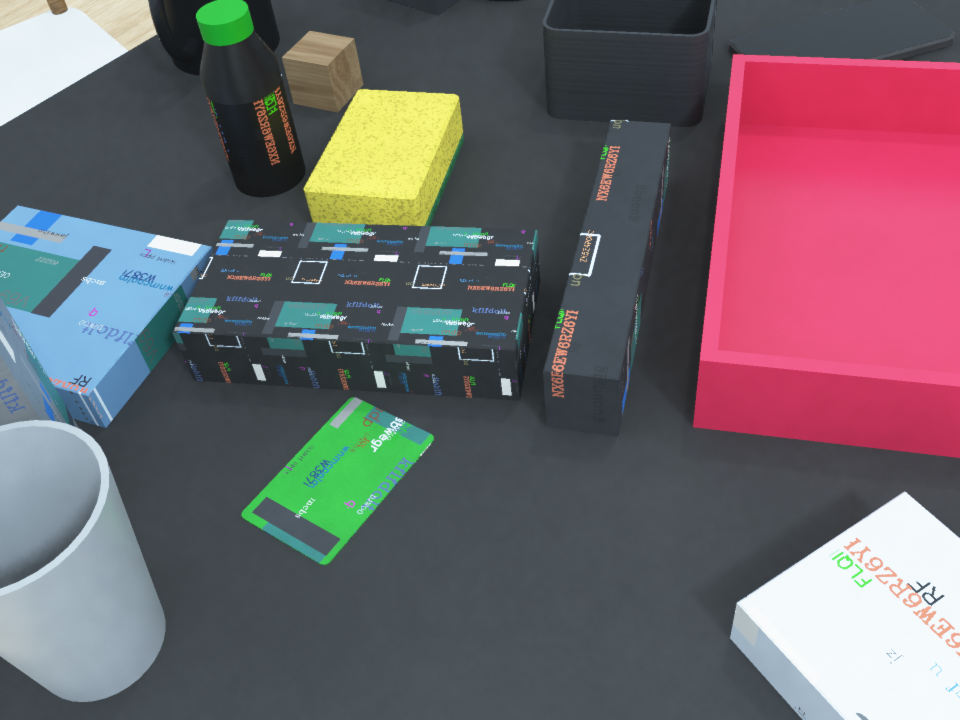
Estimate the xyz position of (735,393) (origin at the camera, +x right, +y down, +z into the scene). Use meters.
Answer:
(0.118, 0.015, 0.468)

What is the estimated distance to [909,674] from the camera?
0.368 m

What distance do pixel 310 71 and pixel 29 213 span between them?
0.676ft

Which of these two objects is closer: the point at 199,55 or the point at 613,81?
the point at 613,81

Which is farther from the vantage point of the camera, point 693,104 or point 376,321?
point 693,104

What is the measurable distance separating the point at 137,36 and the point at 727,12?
2.221 m

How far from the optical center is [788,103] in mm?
633

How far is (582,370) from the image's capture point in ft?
1.528

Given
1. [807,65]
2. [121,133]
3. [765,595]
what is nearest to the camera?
[765,595]

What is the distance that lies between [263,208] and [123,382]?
16.2cm

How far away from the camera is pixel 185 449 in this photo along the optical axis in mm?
511

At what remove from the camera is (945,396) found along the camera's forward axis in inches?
17.31

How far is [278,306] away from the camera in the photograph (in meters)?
0.520

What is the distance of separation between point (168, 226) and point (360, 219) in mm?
131

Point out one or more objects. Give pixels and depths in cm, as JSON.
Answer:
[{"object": "box", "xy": [365, 308], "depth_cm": 51.3}, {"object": "cup", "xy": [88, 589], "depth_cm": 36.8}]

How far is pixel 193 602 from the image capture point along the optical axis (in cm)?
45.0

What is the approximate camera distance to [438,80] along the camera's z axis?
0.724 m

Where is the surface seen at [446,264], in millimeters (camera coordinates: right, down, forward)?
(-18, -50, 531)
